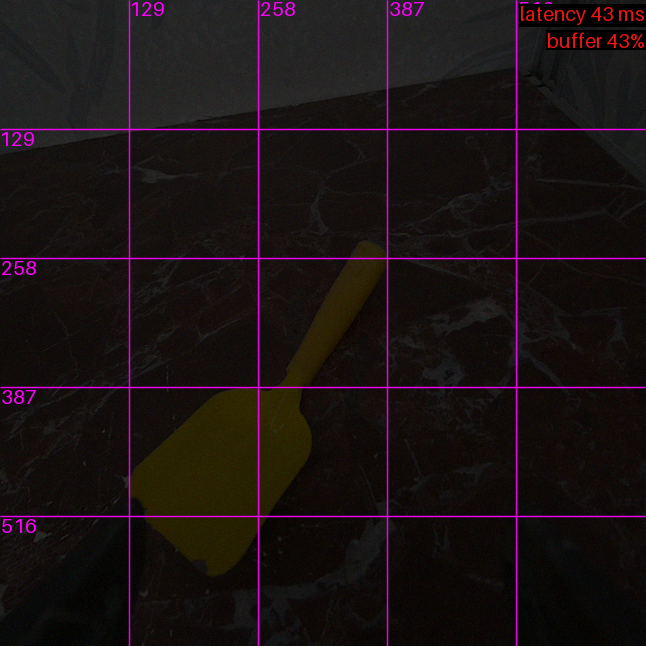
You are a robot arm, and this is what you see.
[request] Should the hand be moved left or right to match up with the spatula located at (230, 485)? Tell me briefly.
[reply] From the hand's current position, the spatula located at (230, 485) is to the left.
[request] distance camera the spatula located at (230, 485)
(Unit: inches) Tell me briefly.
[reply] The spatula located at (230, 485) sits 8.3 inches from the camera.
